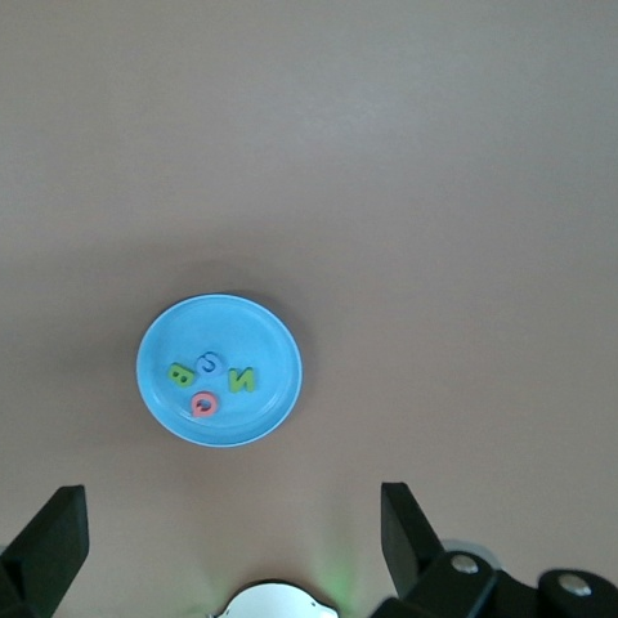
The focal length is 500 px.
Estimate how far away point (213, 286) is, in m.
0.593
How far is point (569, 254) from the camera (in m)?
0.578
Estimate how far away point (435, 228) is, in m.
0.572
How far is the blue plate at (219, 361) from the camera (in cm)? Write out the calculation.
Physical size ≈ 19.8 cm
Edges: (137, 370), (301, 370)
Apparent size = 301 - 137 = 164 px
Distance = focal length × physical size / apparent size = 500 × 19.8 / 164 = 60.4 cm
